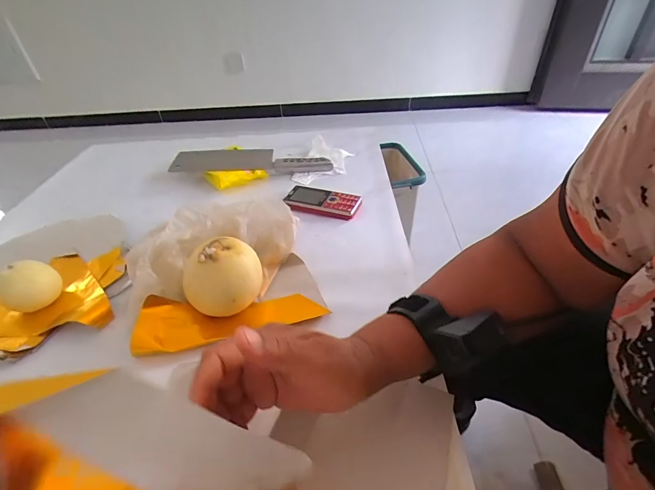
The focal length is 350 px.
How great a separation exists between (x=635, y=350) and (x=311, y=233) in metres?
0.370

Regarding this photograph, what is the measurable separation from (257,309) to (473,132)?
3.905 ft

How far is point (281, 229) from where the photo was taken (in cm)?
46.2

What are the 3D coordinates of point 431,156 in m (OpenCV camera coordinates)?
(0.378, -0.322, 1.265)

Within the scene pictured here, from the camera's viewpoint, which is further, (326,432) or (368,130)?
(368,130)

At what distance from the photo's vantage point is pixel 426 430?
11.83 inches

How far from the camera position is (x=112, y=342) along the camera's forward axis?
1.256 feet

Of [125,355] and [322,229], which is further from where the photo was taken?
[322,229]

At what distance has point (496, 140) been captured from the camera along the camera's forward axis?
1.295 metres

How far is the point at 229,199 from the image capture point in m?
0.571

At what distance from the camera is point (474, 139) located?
1290 millimetres

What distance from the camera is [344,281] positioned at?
443mm

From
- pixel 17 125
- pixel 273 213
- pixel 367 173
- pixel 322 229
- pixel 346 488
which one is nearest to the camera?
pixel 346 488

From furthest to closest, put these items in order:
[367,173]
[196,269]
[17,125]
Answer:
[17,125] > [367,173] > [196,269]

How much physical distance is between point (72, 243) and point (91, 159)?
7.36 inches

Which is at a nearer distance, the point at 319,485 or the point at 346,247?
the point at 319,485

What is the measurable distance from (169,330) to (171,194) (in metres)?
0.291

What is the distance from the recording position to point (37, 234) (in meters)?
0.507

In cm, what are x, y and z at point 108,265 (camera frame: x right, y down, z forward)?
(-29.5, 2.8, 46.7)

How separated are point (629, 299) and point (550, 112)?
1329 mm

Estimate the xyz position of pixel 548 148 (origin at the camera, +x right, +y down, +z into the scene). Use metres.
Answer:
(0.820, -0.358, 1.290)

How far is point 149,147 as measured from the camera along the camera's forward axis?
0.696 meters

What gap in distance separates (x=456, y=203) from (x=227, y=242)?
1.085m
